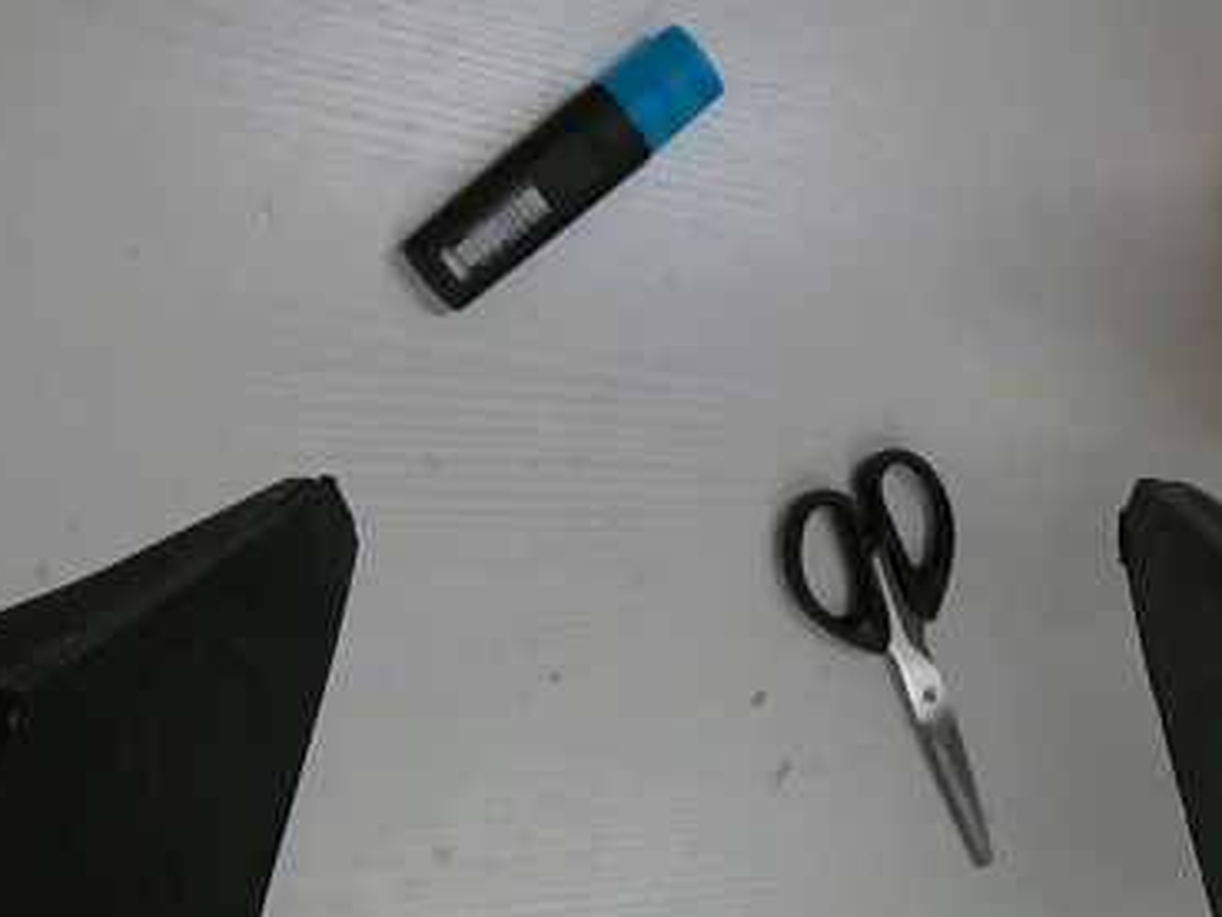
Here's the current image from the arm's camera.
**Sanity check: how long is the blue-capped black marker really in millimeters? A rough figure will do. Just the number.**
105

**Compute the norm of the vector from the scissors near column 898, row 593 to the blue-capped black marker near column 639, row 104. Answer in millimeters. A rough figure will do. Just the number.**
181

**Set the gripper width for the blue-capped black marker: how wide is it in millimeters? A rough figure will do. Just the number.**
26

